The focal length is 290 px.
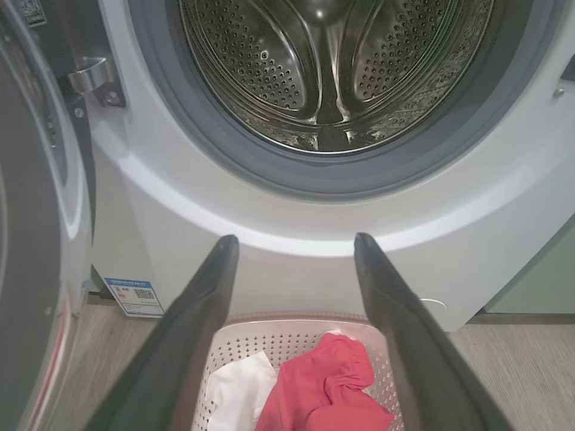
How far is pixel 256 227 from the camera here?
1.249ft

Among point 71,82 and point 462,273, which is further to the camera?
point 462,273

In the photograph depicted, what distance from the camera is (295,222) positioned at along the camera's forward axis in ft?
1.229

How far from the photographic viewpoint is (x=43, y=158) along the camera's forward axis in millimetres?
132

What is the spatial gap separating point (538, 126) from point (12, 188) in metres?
0.415

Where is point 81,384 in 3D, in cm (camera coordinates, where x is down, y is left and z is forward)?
(27.9, 34.2, 47.7)

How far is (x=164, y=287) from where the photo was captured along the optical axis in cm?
45.8

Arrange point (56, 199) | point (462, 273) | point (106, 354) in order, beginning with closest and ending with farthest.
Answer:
point (56, 199) < point (462, 273) < point (106, 354)

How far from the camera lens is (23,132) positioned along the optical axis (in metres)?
0.131

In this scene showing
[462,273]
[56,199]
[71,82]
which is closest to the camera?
[56,199]

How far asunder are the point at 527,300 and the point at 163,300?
24.55 inches

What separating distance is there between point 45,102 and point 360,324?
1.351 feet

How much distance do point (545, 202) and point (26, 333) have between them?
0.472 m

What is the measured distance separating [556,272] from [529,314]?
0.147m

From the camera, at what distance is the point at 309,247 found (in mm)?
389

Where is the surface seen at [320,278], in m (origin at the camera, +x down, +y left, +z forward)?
(0.091, -0.047, 0.419)

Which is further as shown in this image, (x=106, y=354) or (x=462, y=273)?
(x=106, y=354)

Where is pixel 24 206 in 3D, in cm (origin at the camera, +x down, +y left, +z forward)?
(-0.5, 14.0, 15.9)

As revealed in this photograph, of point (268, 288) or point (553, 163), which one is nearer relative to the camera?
point (553, 163)

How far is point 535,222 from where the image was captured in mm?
331

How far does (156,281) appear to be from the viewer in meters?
0.447

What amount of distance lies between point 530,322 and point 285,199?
64.6cm

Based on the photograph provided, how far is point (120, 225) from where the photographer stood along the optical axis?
1.206 ft
